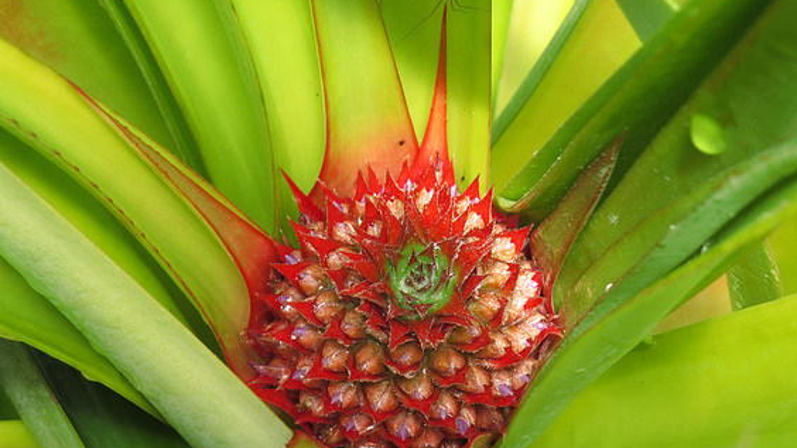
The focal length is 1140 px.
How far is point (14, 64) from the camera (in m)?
0.307
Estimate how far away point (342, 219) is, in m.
0.341
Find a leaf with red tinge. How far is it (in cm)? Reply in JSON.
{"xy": [225, 228], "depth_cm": 32.8}
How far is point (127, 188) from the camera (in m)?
0.320
